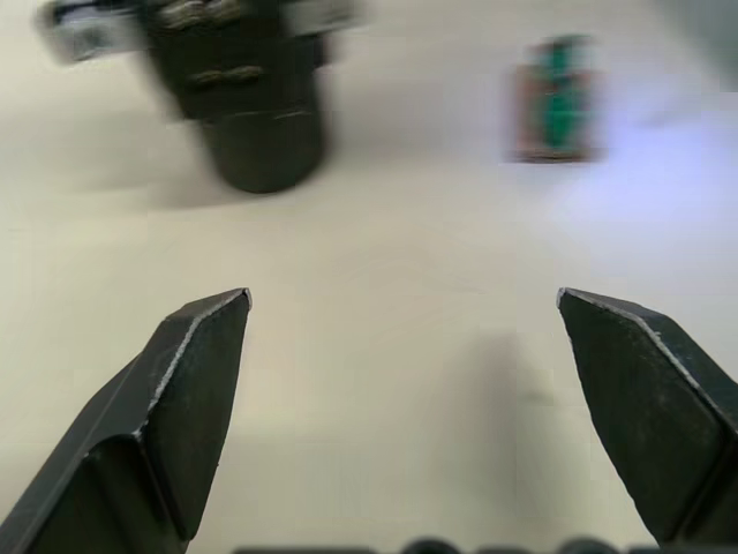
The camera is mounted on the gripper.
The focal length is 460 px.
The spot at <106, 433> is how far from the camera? approx. 57 millimetres
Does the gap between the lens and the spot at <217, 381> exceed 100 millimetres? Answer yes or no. no
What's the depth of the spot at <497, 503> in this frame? approx. 94 millimetres
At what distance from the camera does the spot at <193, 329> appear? approx. 73 millimetres
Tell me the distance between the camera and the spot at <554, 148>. approx. 160 millimetres
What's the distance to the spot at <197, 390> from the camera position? approx. 72 millimetres
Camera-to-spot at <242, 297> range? approx. 97 millimetres
